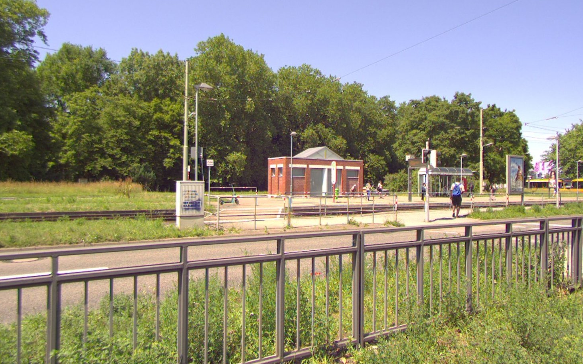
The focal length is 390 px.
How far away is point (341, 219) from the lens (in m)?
15.1

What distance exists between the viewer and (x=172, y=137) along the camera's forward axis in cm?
4873

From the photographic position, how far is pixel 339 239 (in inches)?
420

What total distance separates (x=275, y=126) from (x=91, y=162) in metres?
28.7

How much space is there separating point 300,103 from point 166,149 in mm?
27571

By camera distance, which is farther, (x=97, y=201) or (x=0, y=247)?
(x=97, y=201)

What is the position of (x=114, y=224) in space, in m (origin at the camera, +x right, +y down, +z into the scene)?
(-4.88, 1.14, 10.72)

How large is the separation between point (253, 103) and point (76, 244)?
164 ft

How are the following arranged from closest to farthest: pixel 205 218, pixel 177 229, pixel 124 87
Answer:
pixel 177 229 → pixel 205 218 → pixel 124 87

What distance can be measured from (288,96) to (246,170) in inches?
671

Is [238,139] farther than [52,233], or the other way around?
[238,139]

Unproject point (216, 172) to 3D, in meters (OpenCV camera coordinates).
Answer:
(-10.58, -1.33, 55.29)

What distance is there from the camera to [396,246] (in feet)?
30.4

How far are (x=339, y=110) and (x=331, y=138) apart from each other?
19.8ft

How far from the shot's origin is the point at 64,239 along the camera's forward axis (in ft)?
30.3

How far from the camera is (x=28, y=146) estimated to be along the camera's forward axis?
1617 inches

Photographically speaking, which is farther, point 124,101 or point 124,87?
point 124,87

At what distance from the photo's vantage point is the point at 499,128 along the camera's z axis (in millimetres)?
66731

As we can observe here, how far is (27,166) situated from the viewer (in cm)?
4056

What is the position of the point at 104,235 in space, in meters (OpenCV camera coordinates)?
(-4.68, 1.28, 9.69)

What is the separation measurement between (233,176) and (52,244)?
154 ft

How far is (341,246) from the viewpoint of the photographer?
31.5ft

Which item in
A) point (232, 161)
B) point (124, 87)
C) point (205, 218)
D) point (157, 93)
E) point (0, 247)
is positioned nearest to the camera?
point (0, 247)
